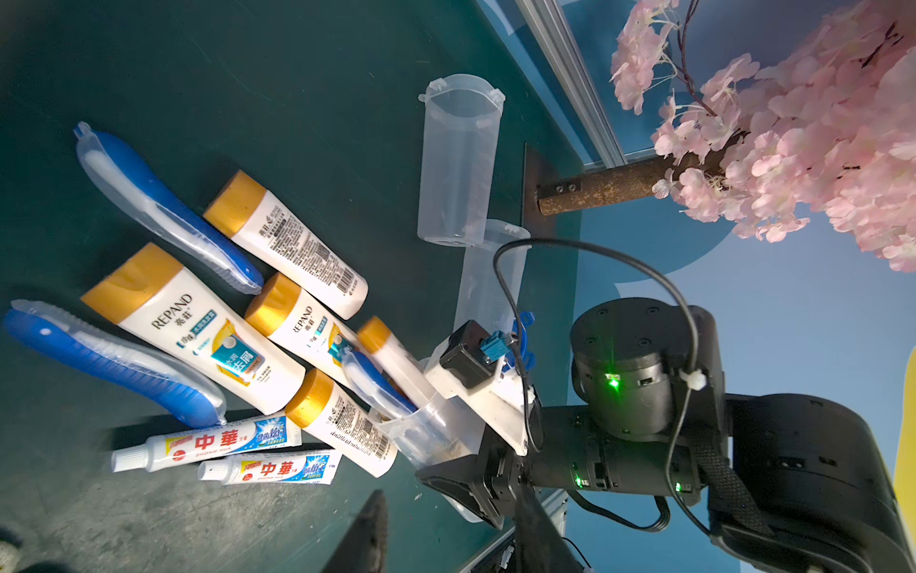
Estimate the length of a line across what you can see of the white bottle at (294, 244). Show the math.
Real span ≈ 3.5 cm
Edges: (276, 268), (307, 227)
Span in the image = √((307 - 276)² + (268 - 227)²) = 51 px
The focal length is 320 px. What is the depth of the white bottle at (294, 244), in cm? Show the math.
Depth = focal length · real span / span in the image = 320 · 3.5 / 51 = 22.0 cm
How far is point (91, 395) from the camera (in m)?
0.175
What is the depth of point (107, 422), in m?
0.180
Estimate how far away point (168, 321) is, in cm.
18.1
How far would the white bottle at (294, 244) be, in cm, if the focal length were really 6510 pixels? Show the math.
Depth = focal length · real span / span in the image = 6510 · 3.5 / 51 = 446.8 cm
